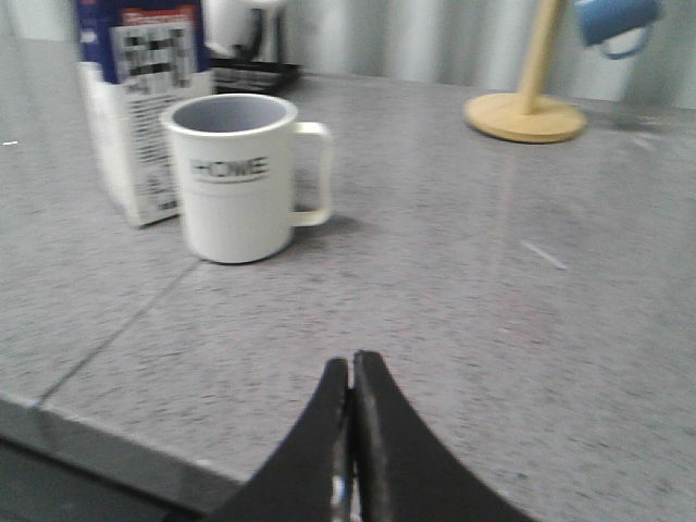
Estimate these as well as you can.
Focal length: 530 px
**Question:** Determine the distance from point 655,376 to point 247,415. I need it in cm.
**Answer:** Straight-line distance, point 655,376 to point 247,415: 21.8 centimetres.

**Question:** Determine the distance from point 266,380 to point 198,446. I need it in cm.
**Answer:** Straight-line distance, point 266,380 to point 198,446: 4.9 centimetres.

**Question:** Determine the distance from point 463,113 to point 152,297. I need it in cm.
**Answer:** Straight-line distance, point 463,113 to point 152,297: 44.3 centimetres.

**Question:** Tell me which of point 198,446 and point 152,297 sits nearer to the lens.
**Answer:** Looking at point 198,446 and point 152,297, what sits nearer the lens is point 198,446.

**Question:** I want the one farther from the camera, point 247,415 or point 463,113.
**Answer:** Of point 247,415 and point 463,113, the more remote from the camera is point 463,113.

